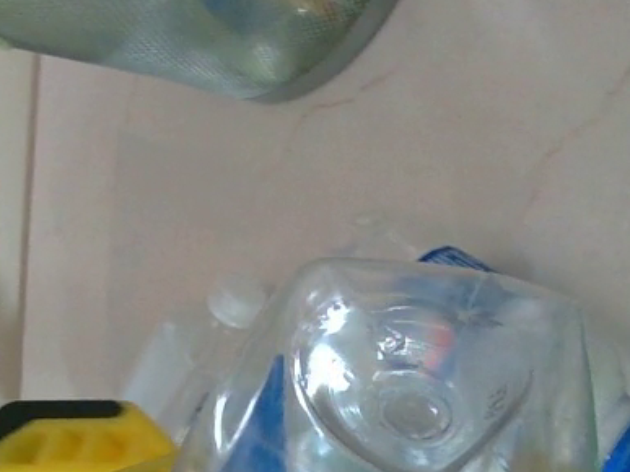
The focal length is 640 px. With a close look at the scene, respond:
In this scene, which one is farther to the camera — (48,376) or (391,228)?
(48,376)

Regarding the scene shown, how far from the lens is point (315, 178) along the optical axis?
0.371 meters

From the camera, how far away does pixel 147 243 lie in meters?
0.499

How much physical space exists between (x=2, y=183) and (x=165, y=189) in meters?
0.321

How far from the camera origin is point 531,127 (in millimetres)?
276

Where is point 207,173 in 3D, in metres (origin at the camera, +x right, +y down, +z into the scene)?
(-0.074, -0.043, 0.449)

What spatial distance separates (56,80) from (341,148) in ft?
1.340

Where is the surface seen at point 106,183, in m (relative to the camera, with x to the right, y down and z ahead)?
(-0.176, -0.045, 0.555)

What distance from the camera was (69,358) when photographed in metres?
0.579

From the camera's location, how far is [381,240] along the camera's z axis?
330 mm

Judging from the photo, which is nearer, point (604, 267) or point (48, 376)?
point (604, 267)

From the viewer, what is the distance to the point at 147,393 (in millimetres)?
394

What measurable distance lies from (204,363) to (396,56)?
196mm

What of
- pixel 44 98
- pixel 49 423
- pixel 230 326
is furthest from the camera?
pixel 44 98

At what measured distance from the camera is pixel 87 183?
58.0cm

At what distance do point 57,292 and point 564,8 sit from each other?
50.5 centimetres

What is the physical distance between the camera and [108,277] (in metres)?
0.539

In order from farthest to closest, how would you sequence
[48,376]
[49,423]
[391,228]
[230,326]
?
[48,376] > [230,326] > [391,228] > [49,423]

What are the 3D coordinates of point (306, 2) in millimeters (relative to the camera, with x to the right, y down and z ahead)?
(-4, -111, 308)

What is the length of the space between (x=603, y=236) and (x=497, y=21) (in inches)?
4.44

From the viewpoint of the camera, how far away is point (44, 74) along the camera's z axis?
66.9 cm

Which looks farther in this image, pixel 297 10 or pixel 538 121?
pixel 297 10

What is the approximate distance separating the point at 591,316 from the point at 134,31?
0.230 m
